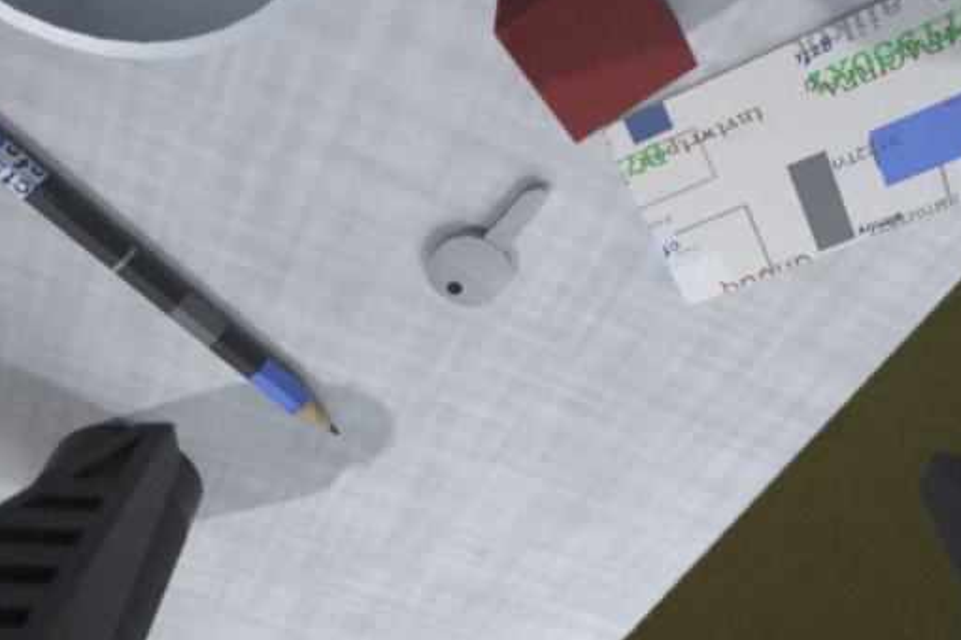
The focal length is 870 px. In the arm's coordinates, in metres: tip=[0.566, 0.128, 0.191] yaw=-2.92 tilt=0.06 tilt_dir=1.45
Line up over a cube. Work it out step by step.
Cube: pixel (591, 29)
Spot straight below the gripper: (543, 121)
Error right in the picture ≈ 0.006 m
Error up in the picture ≈ 0.030 m
Picture right, in the arm's axes = (cos(yaw), sin(yaw)) = (cos(-2.92), sin(-2.92)) = (-0.976, -0.220)
Picture up, in the arm's axes = (-sin(yaw), cos(yaw)) = (0.220, -0.976)
Move = error right × picture right + error up × picture up = 0.006 × (-0.976, -0.220) + 0.030 × (0.220, -0.976) = (0.001, -0.031) m
Target = tip + move = (0.566, 0.128) + (0.001, -0.031) = (0.567, 0.097) m
Distance to move = √(0.001² + (-0.031)²) = 0.031 m
Lined up before the move (within 0.02 m)? 0.031 ≥ 0.02, so no
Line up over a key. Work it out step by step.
Key: pixel (482, 253)
Spot straight below the gripper: (543, 121)
Error right in the picture ≈ -0.013 m
Error up in the picture ≈ -0.033 m
Picture right, in the arm's axes = (cos(yaw), sin(yaw)) = (cos(-2.92), sin(-2.92)) = (-0.976, -0.220)
Picture up, in the arm's axes = (-sin(yaw), cos(yaw)) = (0.220, -0.976)
Move = error right × picture right + error up × picture up = -0.013 × (-0.976, -0.220) + (-0.033) × (0.220, -0.976) = (0.005, 0.035) m
Target = tip + move = (0.566, 0.128) + (0.005, 0.035) = (0.571, 0.163) m
Distance to move = √(0.005² + 0.035²) = 0.035 m
Lined up before the move (within 0.02 m)? 0.035 ≥ 0.02, so no
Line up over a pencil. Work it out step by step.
Pencil: pixel (97, 236)
Spot straight below the gripper: (543, 121)
Error right in the picture ≈ -0.102 m
Error up in the picture ≈ -0.031 m
Picture right, in the arm's axes = (cos(yaw), sin(yaw)) = (cos(-2.92), sin(-2.92)) = (-0.976, -0.220)
Picture up, in the arm's axes = (-sin(yaw), cos(yaw)) = (0.220, -0.976)
Move = error right × picture right + error up × picture up = -0.102 × (-0.976, -0.220) + (-0.031) × (0.220, -0.976) = (0.093, 0.053) m
Target = tip + move = (0.566, 0.128) + (0.093, 0.053) = (0.659, 0.181) m
Distance to move = √(0.093² + 0.053²) = 0.107 m
Lined up before the move (within 0.02 m)? 0.107 ≥ 0.02, so no
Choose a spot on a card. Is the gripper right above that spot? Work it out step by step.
Card: pixel (841, 133)
Spot straight below the gripper: (543, 121)
Error right in the picture ≈ 0.066 m
Error up in the picture ≈ 0.002 m
Picture right, in the arm's axes = (cos(yaw), sin(yaw)) = (cos(-2.92), sin(-2.92)) = (-0.976, -0.220)
Picture up, in the arm's axes = (-sin(yaw), cos(yaw)) = (0.220, -0.976)
Move = error right × picture right + error up × picture up = 0.066 × (-0.976, -0.220) + 0.002 × (0.220, -0.976) = (-0.064, -0.016) m
Target = tip + move = (0.566, 0.128) + (-0.064, -0.016) = (0.502, 0.112) m
Distance to move = √((-0.064)² + (-0.016)²) = 0.066 m
Lined up (within 0.02 m)? 0.066 ≥ 0.02, so no
